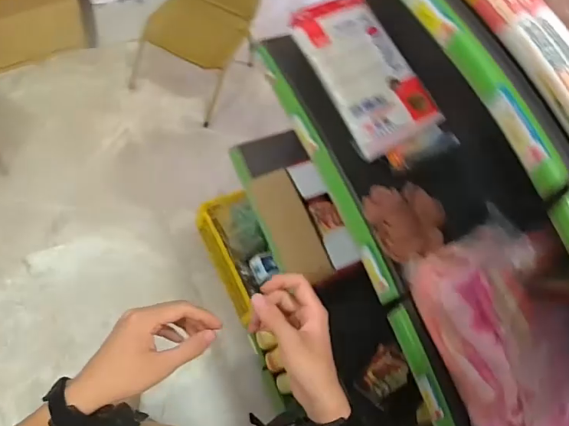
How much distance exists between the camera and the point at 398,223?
0.809 metres

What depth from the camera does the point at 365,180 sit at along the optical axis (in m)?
0.839

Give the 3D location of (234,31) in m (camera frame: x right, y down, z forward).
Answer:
(-0.173, -0.689, 1.702)

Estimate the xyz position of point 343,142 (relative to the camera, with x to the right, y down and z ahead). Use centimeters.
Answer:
(11.3, -12.8, 88.2)

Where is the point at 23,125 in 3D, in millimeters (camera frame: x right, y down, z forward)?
(-1009, -333, 1610)

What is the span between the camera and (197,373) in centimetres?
153.2

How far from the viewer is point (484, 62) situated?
0.470 metres

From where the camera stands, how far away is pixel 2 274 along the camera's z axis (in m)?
1.479

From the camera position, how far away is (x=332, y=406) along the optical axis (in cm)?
46.4

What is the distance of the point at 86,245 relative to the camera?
1.549m

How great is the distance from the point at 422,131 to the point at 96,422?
73.0 cm

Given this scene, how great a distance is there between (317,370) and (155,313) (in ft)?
0.572

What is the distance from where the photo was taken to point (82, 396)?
38.8cm

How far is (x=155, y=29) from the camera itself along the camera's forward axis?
1643 mm
